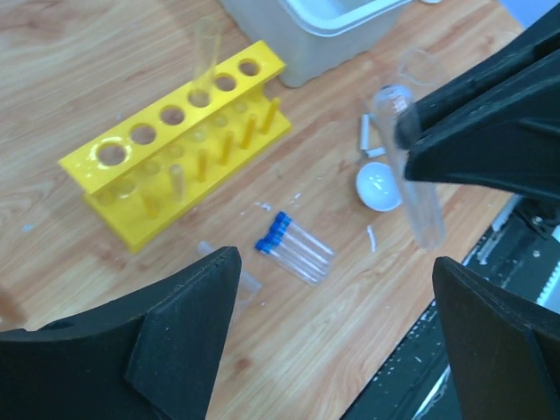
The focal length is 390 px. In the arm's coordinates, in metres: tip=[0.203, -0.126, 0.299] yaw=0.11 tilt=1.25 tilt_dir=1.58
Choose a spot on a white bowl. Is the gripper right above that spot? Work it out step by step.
White bowl: pixel (374, 184)
Spot straight below the gripper: (253, 318)
Offset right in the image ≈ 0.135 m
Offset up in the image ≈ 0.170 m
Image right, in the arm's axes = (cos(yaw), sin(yaw)) = (cos(0.11), sin(0.11)) = (0.994, 0.110)
Image up, in the arm's axes = (-sin(yaw), cos(yaw)) = (-0.110, 0.994)
Move = offset right · image right + offset up · image up = 0.135 · (0.994, 0.110) + 0.170 · (-0.110, 0.994) = (0.115, 0.184) m
Target = tip + move = (0.203, -0.126) + (0.115, 0.184) = (0.318, 0.058) m
Length of the move = √(0.115² + 0.184²) = 0.217 m
Lined up (within 0.02 m)? 0.217 ≥ 0.02, so no
